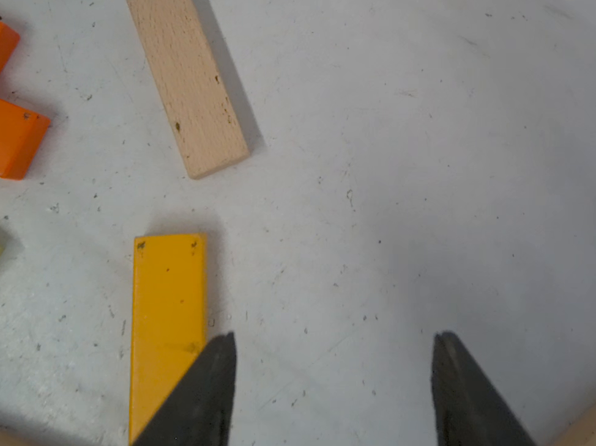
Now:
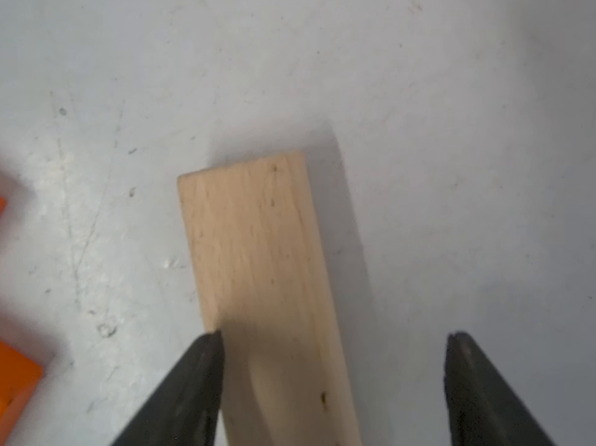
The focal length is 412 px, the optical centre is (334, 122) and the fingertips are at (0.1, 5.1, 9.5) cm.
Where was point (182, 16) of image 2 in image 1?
out of view
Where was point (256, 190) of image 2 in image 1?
out of view
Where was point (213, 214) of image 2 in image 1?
[149, 8]
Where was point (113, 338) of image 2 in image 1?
[90, 100]
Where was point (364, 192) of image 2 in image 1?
[221, 11]
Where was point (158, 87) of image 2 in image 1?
out of view
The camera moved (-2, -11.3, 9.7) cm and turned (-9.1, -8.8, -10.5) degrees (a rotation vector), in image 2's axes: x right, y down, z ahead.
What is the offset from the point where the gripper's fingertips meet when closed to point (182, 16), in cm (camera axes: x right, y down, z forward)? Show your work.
Match in image 1: out of view, so can't triangulate
Depth by eye ≈ 11.0 cm
Right of the camera ≈ -4.1 cm
Down from the camera ≈ -2.6 cm
Offset = (right, down, depth) − fingertips = (-4.1, -2.6, 11.0) − (0.1, 5.1, 9.5) = (-4.2, -7.7, 1.5) cm
Between the fingers? no
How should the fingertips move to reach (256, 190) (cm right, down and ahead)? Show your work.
Match in image 1: out of view, so can't triangulate
Depth by eye ≈ 9.9 cm
Right of the camera = (x − centre x) × depth / focal length = (256 − 334) × 9.9 / 412 = -1.9 cm
Down from the camera = (y − centre y) × depth / focal length = (190 − 122) × 9.9 / 412 = 1.6 cm
Offset = (right, down, depth) − fingertips = (-1.9, 1.6, 9.9) − (0.1, 5.1, 9.5) = (-2.0, -3.5, 0.4) cm
Between the fingers? no
